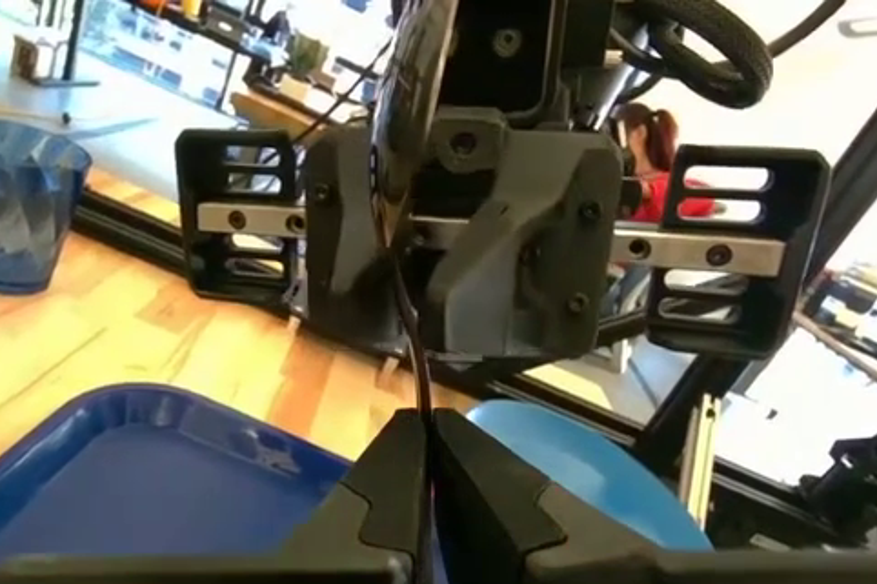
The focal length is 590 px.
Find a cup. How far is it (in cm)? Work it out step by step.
Position in the image: (24, 166)
Edges: (23, 126), (23, 293)
Apparent size = 293 - 126 = 167 px
Physical size ≈ 12.7 cm
Distance from the camera = focal length × physical size / apparent size = 590 × 12.7 / 167 = 44.9 cm
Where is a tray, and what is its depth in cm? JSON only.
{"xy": [150, 473], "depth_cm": 35.8}
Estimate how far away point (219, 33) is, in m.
3.547
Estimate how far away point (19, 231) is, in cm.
43.4
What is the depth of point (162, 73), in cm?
390.0
